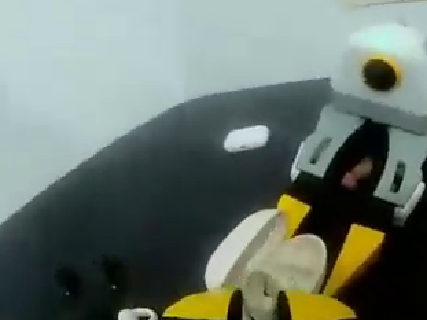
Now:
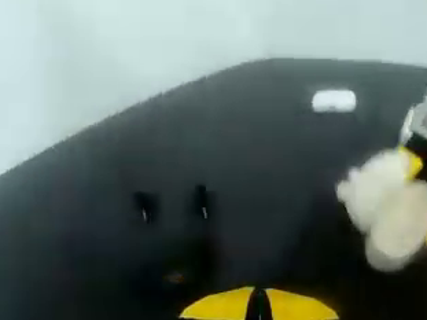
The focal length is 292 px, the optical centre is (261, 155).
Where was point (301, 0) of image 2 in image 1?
[214, 35]
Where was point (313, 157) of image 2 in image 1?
[219, 208]
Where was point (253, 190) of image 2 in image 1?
[159, 254]
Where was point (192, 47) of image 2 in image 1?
[115, 102]
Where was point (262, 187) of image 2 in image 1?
[168, 250]
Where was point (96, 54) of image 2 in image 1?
[23, 127]
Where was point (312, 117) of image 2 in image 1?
[227, 159]
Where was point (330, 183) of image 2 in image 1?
hidden
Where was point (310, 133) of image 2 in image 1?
[219, 180]
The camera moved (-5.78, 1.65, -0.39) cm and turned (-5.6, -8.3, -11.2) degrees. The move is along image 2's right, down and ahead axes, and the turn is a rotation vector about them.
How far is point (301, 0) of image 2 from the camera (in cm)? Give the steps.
Match in image 1: (214, 35)
Lens distortion: too large to triangulate
Estimated depth ≈ 69.3 cm
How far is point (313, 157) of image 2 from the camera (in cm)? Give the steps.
Match in image 1: (219, 208)
Lens distortion: small
Without the rotation = (219, 208) rotated by (5.6, 8.3, 11.2) degrees = (255, 174)
Parallax in x = 255 - 313 = -58 px
Pixels from centre = 255 - 261 = -6 px
Depth = (focal length × move right - pixels from centre × move ahead) / parallax = (292 × (-5.78) - (-6) × (-0.39)) / (-58) = (-1687.76 - 2.34) / (-58) = -1690.1 / (-58) = 29.1 cm
